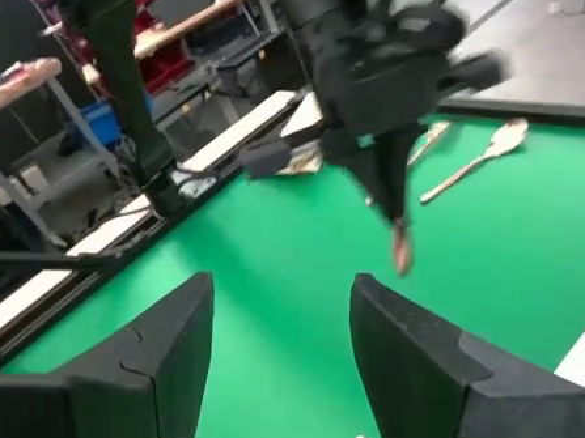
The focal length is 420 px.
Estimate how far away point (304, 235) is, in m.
0.551
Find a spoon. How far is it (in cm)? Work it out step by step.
Location: (508, 137)
Opposite edges: (421, 202), (526, 124)
Apparent size = sqrt((526 - 421)^2 + (202 - 124)^2) = 131 px
Actual size ≈ 16.5 cm
Distance = focal length * actual size / apparent size = 420 * 16.5 / 131 = 52.9 cm
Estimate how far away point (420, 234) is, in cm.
46.9
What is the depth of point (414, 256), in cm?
45.0
